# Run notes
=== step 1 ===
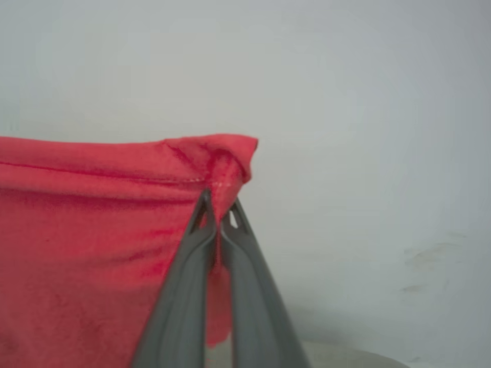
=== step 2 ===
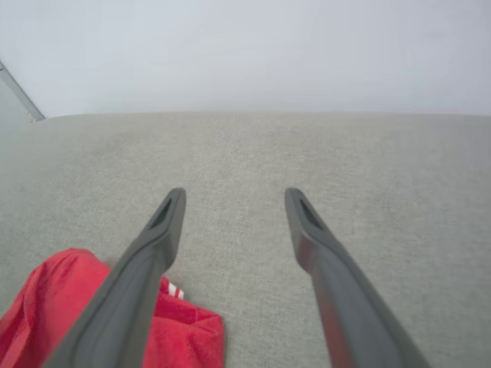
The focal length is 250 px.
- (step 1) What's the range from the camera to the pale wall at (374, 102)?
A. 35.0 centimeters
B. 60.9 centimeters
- A
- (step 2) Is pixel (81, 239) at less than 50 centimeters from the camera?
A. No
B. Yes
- B
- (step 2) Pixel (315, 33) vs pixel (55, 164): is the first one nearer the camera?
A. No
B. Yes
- A
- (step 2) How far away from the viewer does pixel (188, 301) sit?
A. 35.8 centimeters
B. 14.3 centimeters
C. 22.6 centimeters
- C
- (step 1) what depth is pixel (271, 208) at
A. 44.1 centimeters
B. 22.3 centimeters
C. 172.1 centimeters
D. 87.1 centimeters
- A
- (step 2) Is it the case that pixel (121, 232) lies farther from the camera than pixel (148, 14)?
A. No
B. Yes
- A
